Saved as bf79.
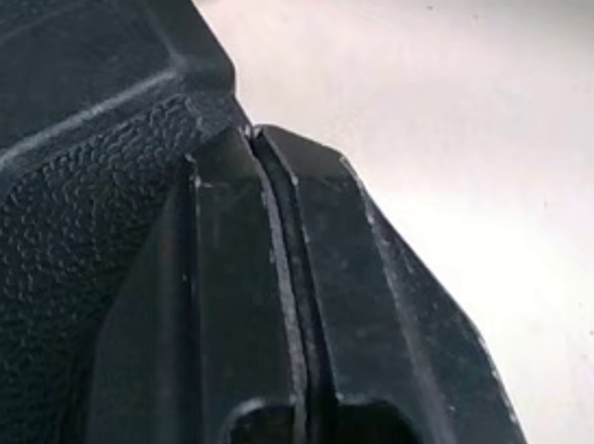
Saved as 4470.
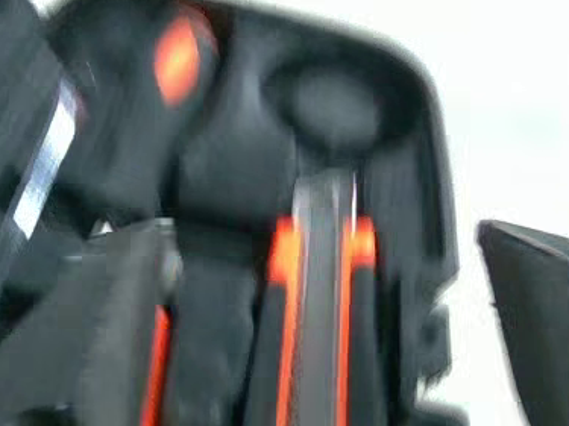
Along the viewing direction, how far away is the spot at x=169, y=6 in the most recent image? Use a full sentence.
From the lens, the spot at x=169, y=6 in the most recent image is about 8.6 inches away.

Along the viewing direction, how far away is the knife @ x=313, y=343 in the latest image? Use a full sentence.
The camera sees the knife @ x=313, y=343 in the latest image at a depth of 5.7 inches.

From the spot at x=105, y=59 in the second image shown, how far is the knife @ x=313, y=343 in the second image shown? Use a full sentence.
The vector from the spot at x=105, y=59 in the second image shown to the knife @ x=313, y=343 in the second image shown has a length of 5.0 inches.

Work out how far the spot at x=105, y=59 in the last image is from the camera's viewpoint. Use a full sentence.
The depth of the spot at x=105, y=59 in the last image is 8.2 inches.

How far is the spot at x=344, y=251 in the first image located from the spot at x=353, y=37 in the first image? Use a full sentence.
A string stretched from the spot at x=344, y=251 in the first image to the spot at x=353, y=37 in the first image would measure 4.5 inches.

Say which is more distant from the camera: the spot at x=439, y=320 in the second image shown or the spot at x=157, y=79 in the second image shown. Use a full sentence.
Checking the spot at x=439, y=320 in the second image shown against the spot at x=157, y=79 in the second image shown, the farther from the camera turns out to be the spot at x=157, y=79 in the second image shown.

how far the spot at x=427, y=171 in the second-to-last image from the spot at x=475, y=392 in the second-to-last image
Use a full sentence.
The distance from the spot at x=427, y=171 in the second-to-last image to the spot at x=475, y=392 in the second-to-last image is 4.1 inches.

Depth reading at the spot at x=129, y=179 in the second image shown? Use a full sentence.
The estimated depth of the spot at x=129, y=179 in the second image shown from the camera is 7.0 inches.

